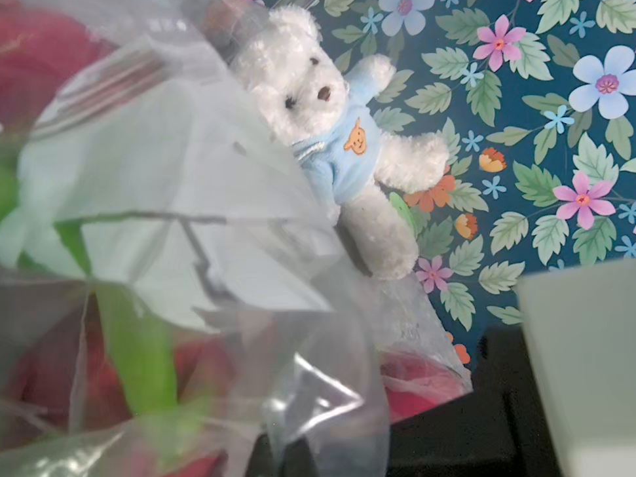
Say the depth of the spot at (416, 290). In cm, please. Roughly is fine.
Answer: About 66 cm
Let me know the depth of the spot at (278, 31). In cm, please. Roughly is fine.
Answer: About 42 cm
How far is the spot at (325, 185) from where the picture was taken (cm)? Roughly is fine.
Answer: About 46 cm
From the camera's point of view, is the spot at (570, 37) or the spot at (401, 115) farther away?
Answer: The spot at (401, 115)
How far away from the viewer does the spot at (612, 130) sit (cm)? Roughly is fine.
Answer: About 61 cm
Distance of the spot at (612, 232) from camera < 47 cm?
Answer: Nope
